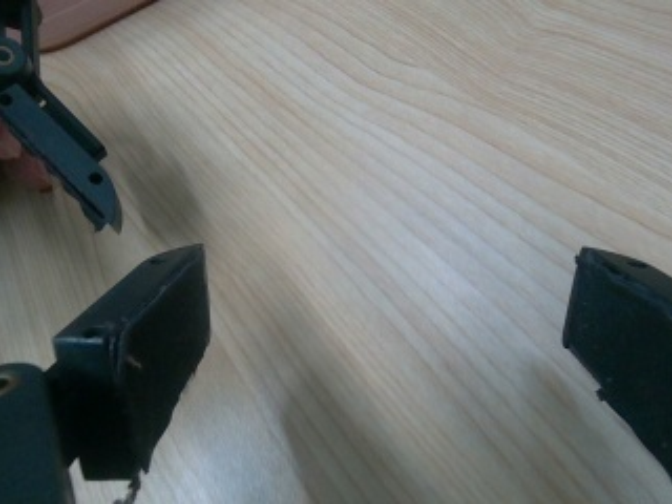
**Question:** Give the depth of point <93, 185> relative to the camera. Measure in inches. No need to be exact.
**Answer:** 5in

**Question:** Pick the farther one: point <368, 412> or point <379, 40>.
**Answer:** Point <379, 40>

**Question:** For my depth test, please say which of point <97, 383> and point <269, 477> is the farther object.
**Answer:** Point <269, 477>

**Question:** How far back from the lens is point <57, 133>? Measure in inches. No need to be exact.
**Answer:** 4in

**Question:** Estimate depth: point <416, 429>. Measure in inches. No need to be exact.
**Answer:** 4in

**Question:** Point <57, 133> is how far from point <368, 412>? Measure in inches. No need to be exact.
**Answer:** 4in

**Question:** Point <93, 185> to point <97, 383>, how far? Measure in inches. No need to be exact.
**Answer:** 3in

